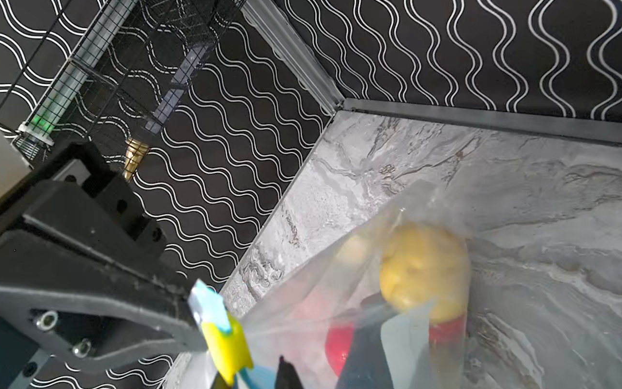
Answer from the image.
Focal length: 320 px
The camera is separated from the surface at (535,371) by 0.314 m.
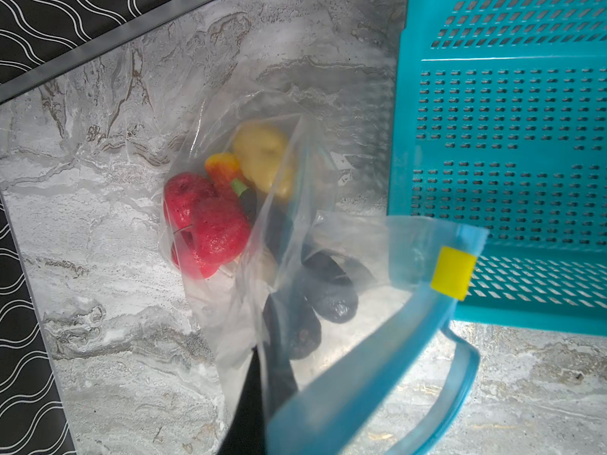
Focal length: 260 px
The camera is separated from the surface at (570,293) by 0.239 m.
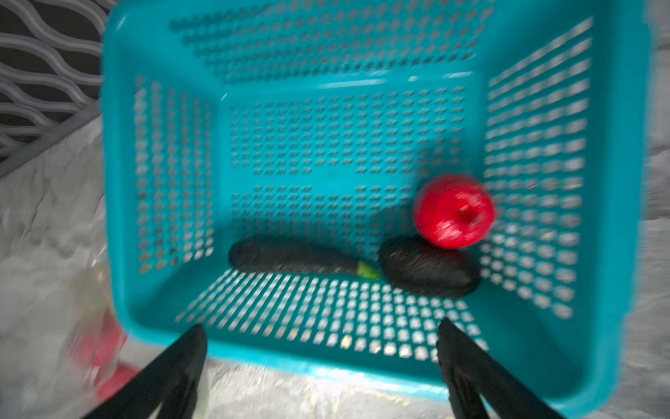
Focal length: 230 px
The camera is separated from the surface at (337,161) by 0.257 m.
